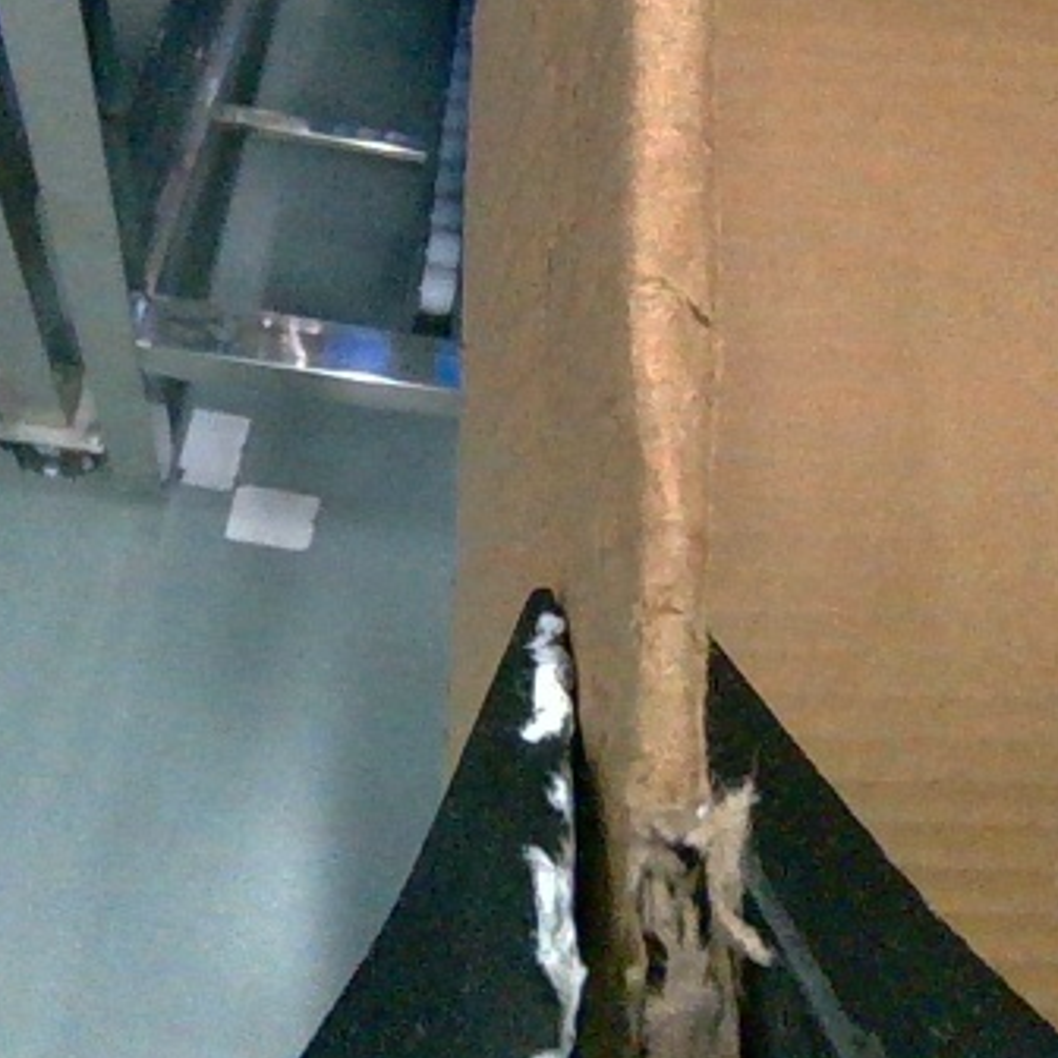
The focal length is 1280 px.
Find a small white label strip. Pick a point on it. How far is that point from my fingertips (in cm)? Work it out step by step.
Where the fingertips would meet: pixel (599, 637), depth: about 10.0 cm
Small white label strip: pixel (275, 521), depth: about 100.3 cm
Forward = object depth - fingertip depth = 100.3 - 10.0 = 90.3 cm
Right of the fingertips: about -17.7 cm
Down from the fingertips: about 11.2 cm
Distance = sqrt(forward^2 + right^2 + down^2) = sqrt(90.3^2 + (-17.7)^2 + 11.2^2) = 92.7 cm
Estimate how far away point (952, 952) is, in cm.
6.5
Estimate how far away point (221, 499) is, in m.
1.006
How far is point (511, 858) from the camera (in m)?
0.067
